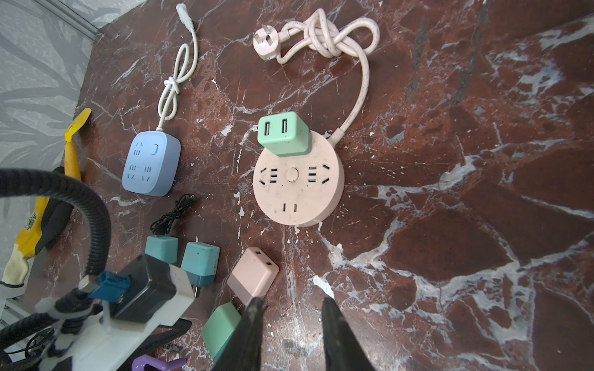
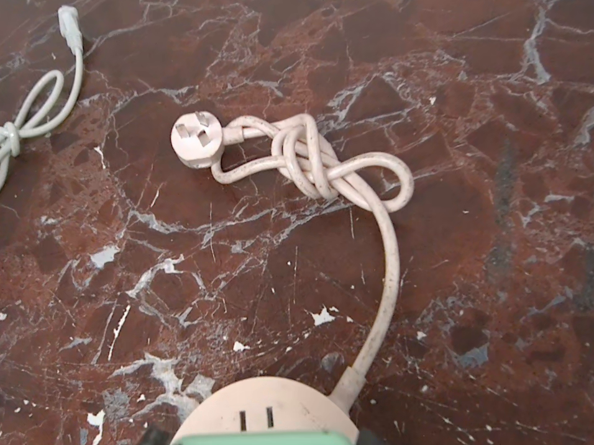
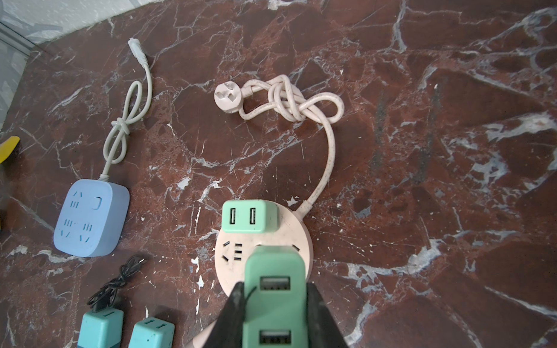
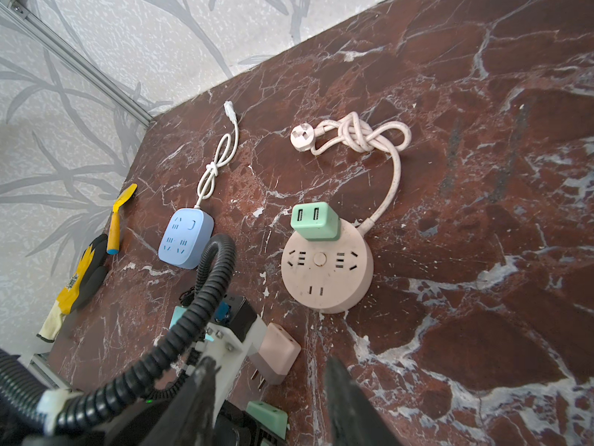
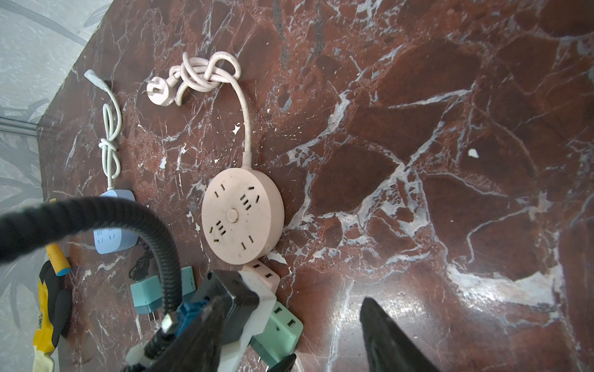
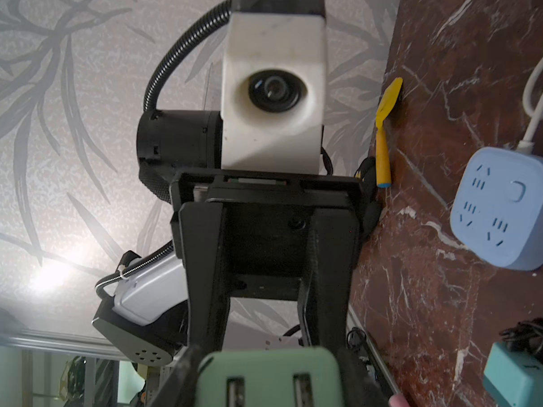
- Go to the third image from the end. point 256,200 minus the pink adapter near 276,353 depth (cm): 14.2
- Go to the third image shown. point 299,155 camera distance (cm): 24.7
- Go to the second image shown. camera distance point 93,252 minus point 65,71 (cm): -11.1
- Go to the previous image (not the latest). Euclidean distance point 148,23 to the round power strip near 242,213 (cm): 38.8
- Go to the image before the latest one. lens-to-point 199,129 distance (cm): 30.3
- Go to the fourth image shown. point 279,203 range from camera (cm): 38.6
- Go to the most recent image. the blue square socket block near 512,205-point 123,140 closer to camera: blue square socket block near 512,205
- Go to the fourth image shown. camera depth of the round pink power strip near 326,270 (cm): 27.8
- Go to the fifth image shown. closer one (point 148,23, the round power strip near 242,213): round power strip near 242,213
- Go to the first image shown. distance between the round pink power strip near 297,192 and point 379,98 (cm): 13.4
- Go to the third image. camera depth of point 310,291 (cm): 8.5
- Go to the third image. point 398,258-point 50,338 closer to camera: point 398,258
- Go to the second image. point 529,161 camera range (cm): 27.0
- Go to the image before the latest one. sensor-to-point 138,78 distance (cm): 38.2
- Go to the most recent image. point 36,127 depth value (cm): 71.1
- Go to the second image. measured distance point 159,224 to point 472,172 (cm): 20.8
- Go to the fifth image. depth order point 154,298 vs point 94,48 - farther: point 94,48
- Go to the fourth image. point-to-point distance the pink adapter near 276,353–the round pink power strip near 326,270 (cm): 9.9
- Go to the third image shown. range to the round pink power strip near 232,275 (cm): 20.1
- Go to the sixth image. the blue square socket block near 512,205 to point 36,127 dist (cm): 91.1
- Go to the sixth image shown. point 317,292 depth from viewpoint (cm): 12.7
